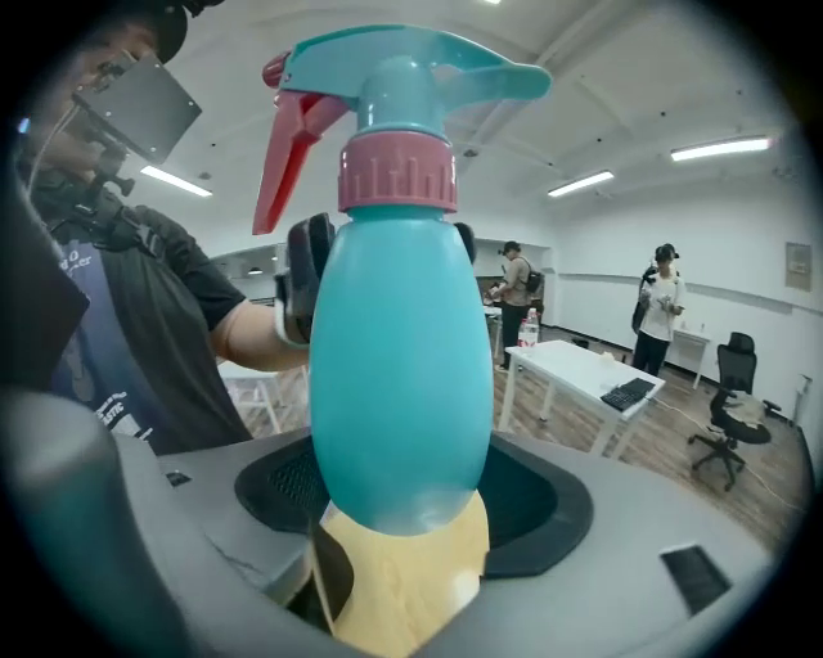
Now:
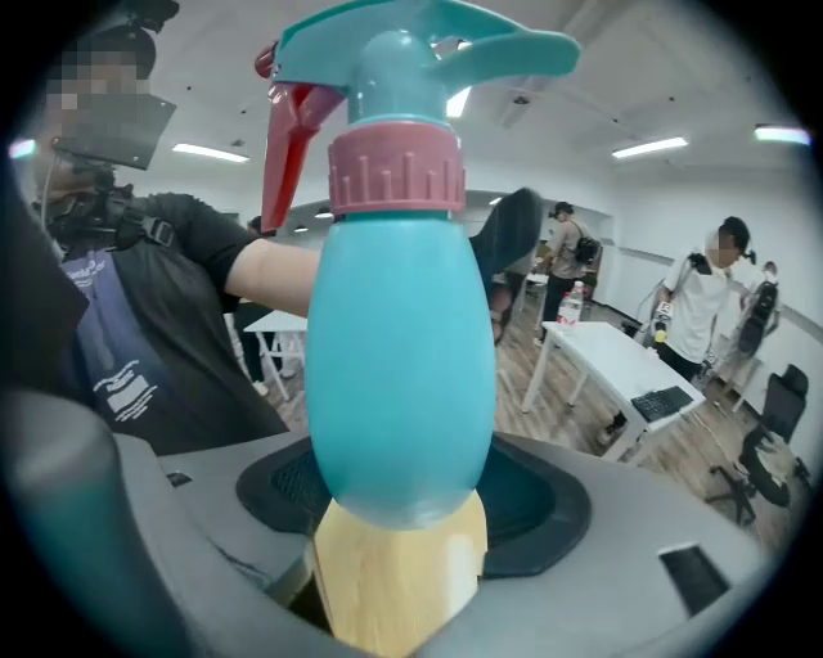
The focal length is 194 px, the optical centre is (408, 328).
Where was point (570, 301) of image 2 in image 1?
[527, 326]
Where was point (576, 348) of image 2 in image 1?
[540, 365]
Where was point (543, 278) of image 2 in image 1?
[496, 310]
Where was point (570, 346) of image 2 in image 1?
[534, 364]
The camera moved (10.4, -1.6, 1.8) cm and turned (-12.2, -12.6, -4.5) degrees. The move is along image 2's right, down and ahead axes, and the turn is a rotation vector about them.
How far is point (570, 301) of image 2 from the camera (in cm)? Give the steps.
In image 1: (527, 326)
Lens distortion: too large to triangulate
Depth by eye ≈ 96.2 cm
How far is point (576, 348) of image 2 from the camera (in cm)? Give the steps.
In image 1: (540, 365)
Lens distortion: too large to triangulate
Depth by eye ≈ 87.2 cm
